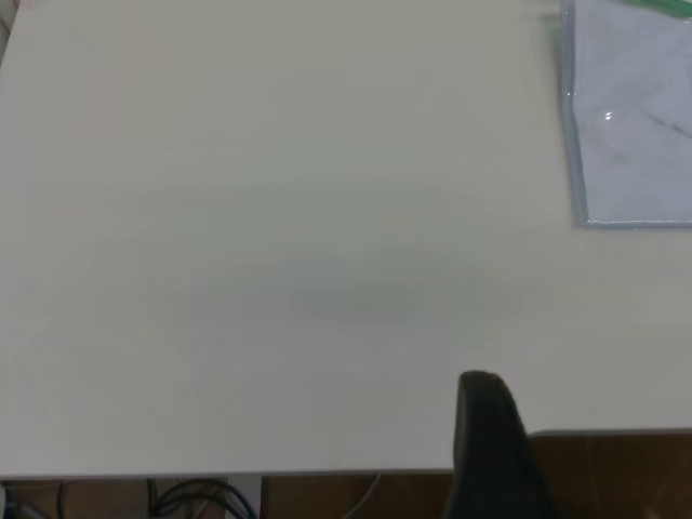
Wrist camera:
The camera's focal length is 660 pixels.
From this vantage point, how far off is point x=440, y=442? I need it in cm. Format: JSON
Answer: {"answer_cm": 46.1}
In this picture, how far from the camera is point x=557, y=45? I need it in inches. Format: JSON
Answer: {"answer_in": 24.2}
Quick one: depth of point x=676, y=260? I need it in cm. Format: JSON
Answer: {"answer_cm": 51.9}
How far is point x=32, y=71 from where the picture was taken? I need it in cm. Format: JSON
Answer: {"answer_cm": 60.2}
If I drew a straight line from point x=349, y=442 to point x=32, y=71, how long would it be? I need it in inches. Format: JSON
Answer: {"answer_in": 17.2}
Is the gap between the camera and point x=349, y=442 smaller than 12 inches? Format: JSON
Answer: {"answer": false}
